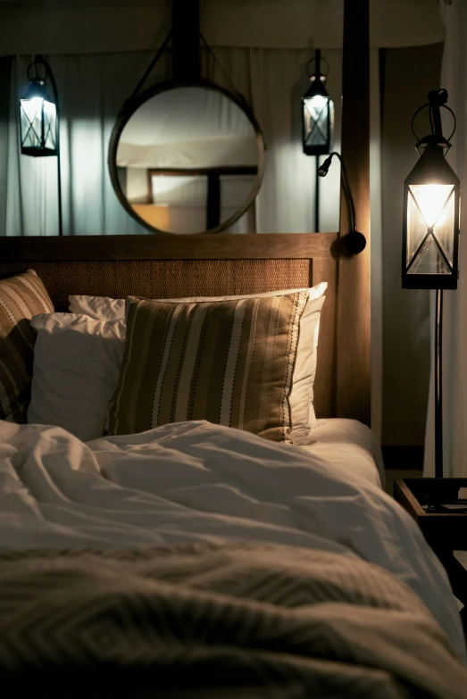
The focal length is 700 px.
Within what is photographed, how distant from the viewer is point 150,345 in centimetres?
184

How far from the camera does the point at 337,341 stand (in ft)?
7.30

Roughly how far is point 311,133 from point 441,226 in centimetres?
124

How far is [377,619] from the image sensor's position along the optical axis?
80 centimetres

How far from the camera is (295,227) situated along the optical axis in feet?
10.4

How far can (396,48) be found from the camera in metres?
3.10

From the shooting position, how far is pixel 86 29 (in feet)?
10.4

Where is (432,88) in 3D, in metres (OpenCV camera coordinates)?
(0.88, -1.15, 3.07)

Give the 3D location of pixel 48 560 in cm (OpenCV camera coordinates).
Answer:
(-24, 28, 92)

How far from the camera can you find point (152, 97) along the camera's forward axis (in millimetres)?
3035

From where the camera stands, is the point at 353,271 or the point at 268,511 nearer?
the point at 268,511

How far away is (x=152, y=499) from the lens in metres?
1.21

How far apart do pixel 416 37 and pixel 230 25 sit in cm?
81

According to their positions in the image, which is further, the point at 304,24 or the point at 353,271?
the point at 304,24

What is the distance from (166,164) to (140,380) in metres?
1.52

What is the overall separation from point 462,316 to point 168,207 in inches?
53.2

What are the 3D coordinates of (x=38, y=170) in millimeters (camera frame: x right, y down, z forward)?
(-912, -841, 3273)

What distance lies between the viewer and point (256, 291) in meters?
2.28

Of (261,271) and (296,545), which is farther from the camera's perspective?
(261,271)

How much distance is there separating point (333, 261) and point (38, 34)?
192 centimetres

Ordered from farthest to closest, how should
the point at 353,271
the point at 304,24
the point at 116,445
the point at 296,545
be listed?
the point at 304,24
the point at 353,271
the point at 116,445
the point at 296,545

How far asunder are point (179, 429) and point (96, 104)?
218 centimetres

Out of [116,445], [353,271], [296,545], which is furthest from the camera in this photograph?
[353,271]
